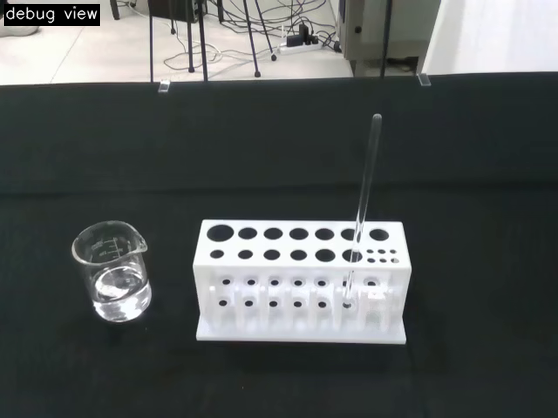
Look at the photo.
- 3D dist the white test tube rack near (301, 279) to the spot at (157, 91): 59.5 centimeters
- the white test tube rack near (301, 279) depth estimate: 56.2 centimeters
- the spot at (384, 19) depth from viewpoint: 228.0 centimeters
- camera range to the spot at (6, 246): 70.6 centimeters
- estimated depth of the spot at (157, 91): 101.0 centimeters
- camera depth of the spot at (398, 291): 57.2 centimeters
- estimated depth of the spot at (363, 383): 54.9 centimeters
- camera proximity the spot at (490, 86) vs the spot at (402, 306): the spot at (402, 306)
